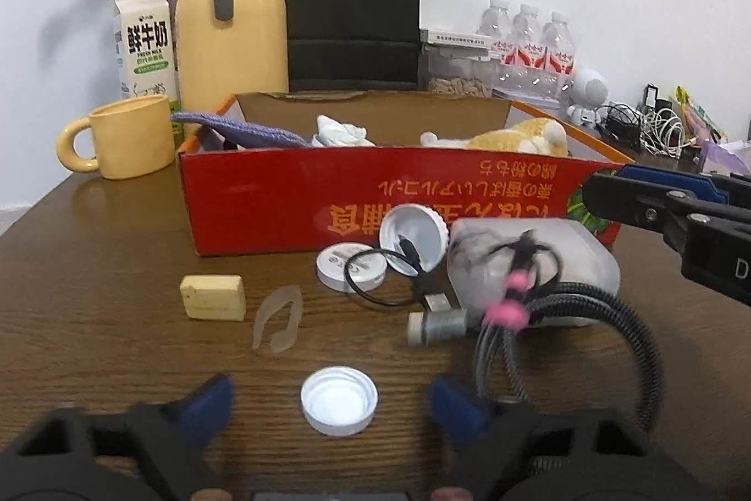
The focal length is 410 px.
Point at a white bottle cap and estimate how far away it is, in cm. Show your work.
Location: (340, 398)
Edge pixels: (301, 401), (376, 401)
Apparent size = 376 - 301 = 75 px
Physical size ≈ 3.0 cm
Distance from the camera = focal length · physical size / apparent size = 410 · 3.0 / 75 = 16.4 cm
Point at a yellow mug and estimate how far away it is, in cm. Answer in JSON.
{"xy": [132, 135], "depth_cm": 37.7}
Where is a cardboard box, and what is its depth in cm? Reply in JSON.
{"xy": [248, 199], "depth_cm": 23.8}
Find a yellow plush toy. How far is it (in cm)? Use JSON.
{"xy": [541, 135], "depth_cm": 26.9}
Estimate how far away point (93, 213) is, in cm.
33.1
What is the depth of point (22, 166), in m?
0.702
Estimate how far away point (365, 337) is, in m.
0.201
